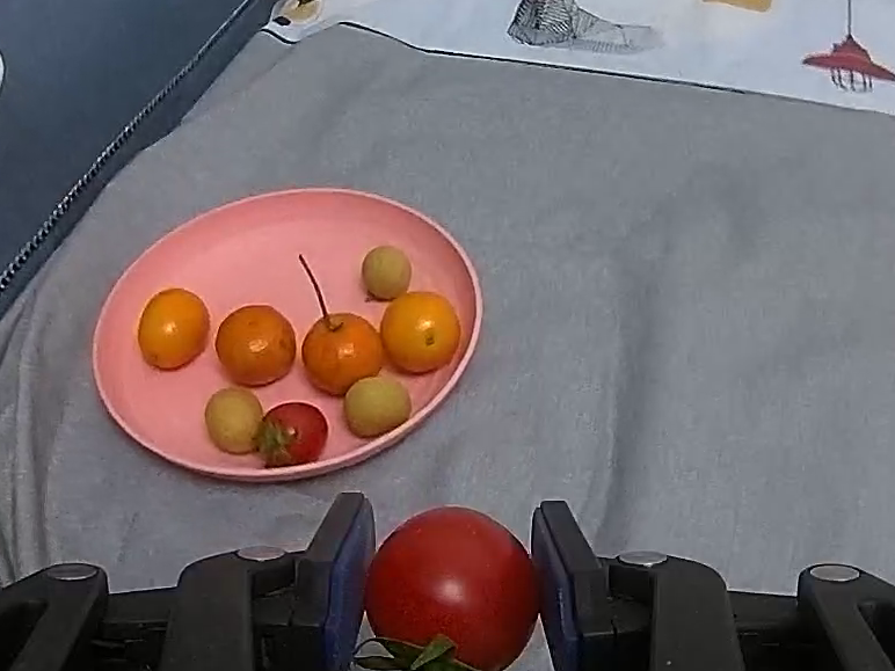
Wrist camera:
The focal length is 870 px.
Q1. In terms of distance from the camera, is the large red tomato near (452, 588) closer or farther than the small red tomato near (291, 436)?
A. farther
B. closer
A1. B

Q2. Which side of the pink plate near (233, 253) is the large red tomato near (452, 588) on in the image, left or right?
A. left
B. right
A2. B

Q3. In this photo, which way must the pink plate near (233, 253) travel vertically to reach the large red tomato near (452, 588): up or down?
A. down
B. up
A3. A

